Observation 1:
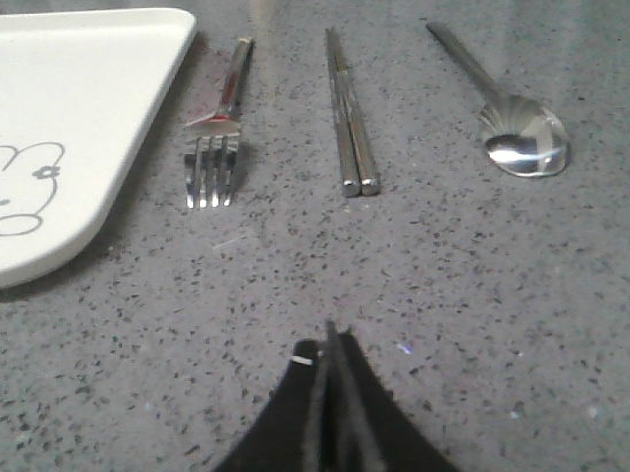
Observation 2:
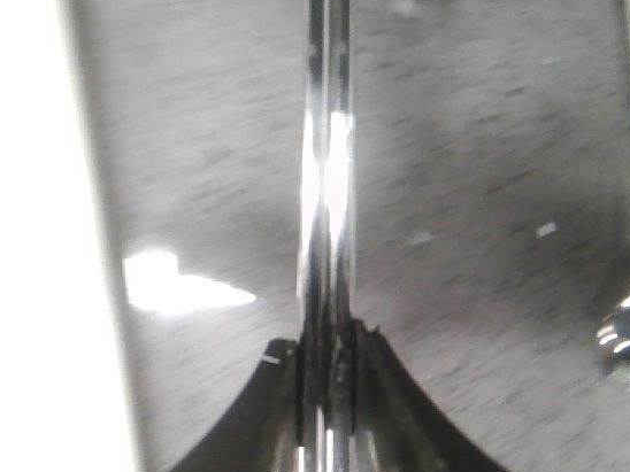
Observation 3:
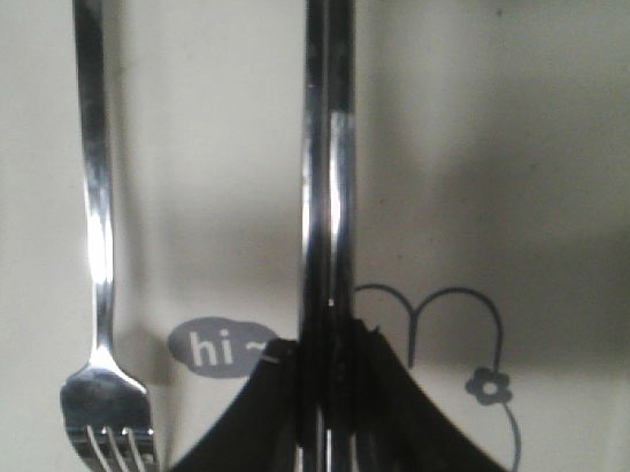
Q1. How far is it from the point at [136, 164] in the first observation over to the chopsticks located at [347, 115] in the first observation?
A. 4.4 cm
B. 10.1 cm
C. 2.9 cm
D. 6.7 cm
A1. B

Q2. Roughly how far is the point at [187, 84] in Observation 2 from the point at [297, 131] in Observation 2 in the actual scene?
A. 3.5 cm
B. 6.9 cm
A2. A

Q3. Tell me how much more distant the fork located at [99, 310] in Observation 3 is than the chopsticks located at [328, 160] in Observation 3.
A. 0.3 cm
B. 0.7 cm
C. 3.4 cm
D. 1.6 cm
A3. C

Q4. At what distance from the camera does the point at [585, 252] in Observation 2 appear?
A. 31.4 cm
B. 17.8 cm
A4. B

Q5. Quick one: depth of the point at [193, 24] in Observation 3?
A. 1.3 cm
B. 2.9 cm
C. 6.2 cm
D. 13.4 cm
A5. D

